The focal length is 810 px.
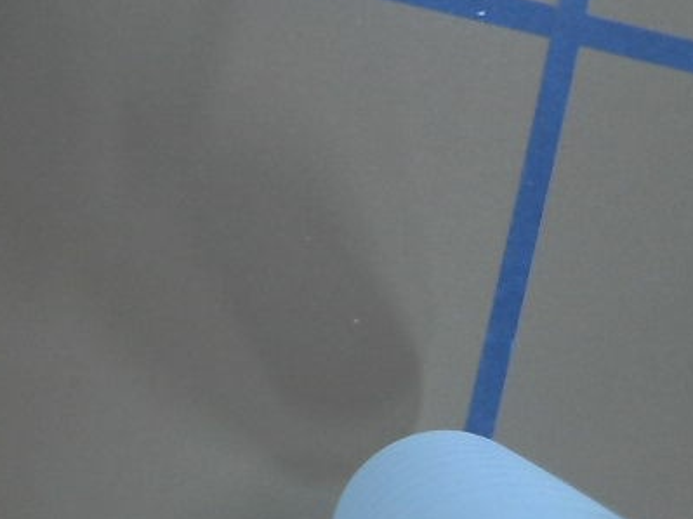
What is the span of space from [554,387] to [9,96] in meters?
0.192

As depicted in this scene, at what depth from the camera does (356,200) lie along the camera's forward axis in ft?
0.818

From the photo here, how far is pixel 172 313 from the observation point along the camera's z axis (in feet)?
0.790

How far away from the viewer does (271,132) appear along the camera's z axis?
0.242 meters

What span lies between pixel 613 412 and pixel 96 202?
18.0cm

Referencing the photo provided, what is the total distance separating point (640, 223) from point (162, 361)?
0.160 meters

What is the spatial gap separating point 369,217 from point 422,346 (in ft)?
0.147

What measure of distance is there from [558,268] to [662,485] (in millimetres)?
84

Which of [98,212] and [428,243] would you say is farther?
[428,243]

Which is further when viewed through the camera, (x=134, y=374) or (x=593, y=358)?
(x=593, y=358)

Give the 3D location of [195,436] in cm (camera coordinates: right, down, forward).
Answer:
(-4.7, 5.5, 24.6)

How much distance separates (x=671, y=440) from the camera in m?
0.281

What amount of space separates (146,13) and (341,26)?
5.8 centimetres

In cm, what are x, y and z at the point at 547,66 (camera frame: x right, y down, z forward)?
(6.3, -6.1, 25.8)

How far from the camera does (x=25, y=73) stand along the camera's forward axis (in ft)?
0.739

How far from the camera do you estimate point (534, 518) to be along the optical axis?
165 mm

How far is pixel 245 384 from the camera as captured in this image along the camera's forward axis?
248mm

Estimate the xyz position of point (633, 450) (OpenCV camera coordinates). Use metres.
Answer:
(0.095, 0.064, 0.278)

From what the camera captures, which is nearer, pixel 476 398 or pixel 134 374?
pixel 134 374

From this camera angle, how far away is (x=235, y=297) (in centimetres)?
24.5

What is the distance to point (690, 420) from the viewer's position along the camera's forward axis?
281 millimetres
